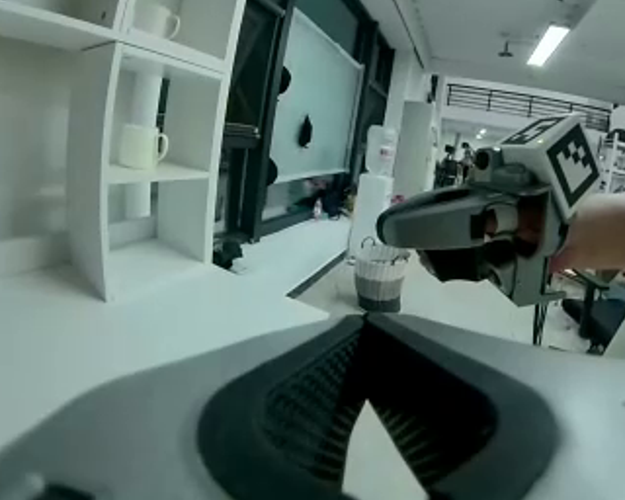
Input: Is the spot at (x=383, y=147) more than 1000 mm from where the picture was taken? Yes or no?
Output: yes
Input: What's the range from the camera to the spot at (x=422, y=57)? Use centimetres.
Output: about 345.8 cm
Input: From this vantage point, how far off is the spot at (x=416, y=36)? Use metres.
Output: about 3.060 m
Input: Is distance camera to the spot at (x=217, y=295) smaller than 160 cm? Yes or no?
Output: yes
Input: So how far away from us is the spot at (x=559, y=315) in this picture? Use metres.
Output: about 2.027 m
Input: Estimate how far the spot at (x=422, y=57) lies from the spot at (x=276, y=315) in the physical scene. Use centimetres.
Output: about 434.3 cm
